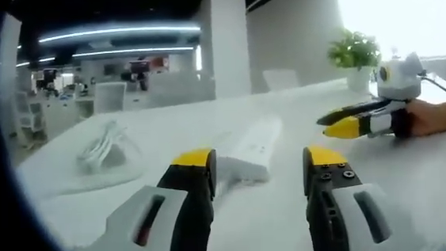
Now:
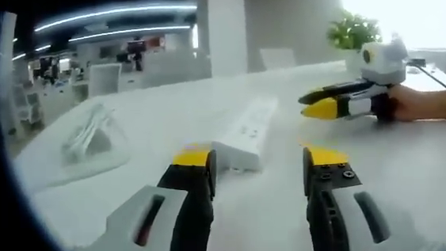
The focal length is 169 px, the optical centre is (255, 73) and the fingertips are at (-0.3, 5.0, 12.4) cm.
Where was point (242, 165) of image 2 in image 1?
[251, 177]
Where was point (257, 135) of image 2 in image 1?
[264, 150]
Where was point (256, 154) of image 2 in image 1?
[264, 165]
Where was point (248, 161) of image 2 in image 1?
[257, 173]
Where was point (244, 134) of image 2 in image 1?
[253, 149]
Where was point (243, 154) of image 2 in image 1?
[253, 166]
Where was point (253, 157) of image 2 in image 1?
[261, 169]
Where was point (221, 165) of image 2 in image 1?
[231, 177]
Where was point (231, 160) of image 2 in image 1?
[242, 172]
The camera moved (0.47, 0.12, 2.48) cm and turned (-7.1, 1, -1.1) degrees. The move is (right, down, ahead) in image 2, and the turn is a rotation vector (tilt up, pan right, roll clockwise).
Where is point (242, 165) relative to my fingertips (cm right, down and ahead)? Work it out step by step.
Match in image 1: (251, 177)
Lens distortion: too large to triangulate
Depth by eye ≈ 16.2 cm
Right of the camera ≈ -1.4 cm
Down from the camera ≈ 10.0 cm
Offset = (right, down, depth) − fingertips = (-1.4, 10.0, 16.2) − (-0.3, 5.0, 12.4) = (-1.1, 5.0, 3.8) cm
Would closing now pinch that exact spot? no
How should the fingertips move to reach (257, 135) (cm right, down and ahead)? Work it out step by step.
Match in image 1: (264, 150)
Lens distortion: small
With the camera's turn undone = (264, 150) rotated by (7.1, -1, 1.1) degrees = (259, 126)
Parallax in y = 126 − 135 = -9 px, too small to triangulate
Depth by eye ≈ 19.9 cm
Right of the camera ≈ 0.2 cm
Down from the camera ≈ 7.6 cm
Offset = (right, down, depth) − fingertips = (0.2, 7.6, 19.9) − (-0.3, 5.0, 12.4) = (0.5, 2.6, 7.5) cm
Would closing now pinch that exact spot? no
